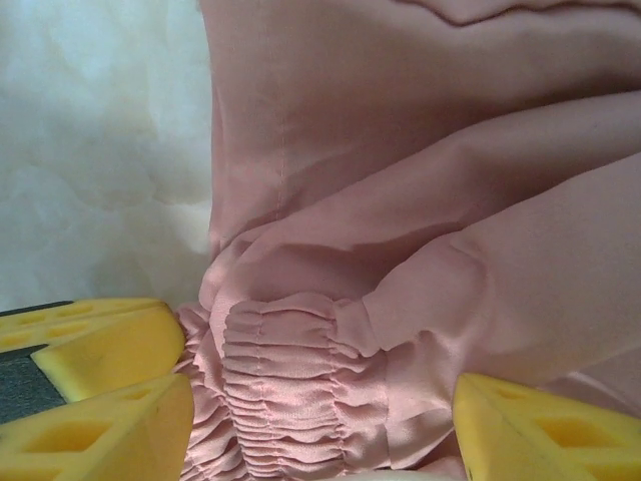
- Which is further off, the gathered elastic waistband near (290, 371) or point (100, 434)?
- The gathered elastic waistband near (290, 371).
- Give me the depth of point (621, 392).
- 3.7 inches.
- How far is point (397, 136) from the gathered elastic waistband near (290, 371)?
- 2.6 inches.
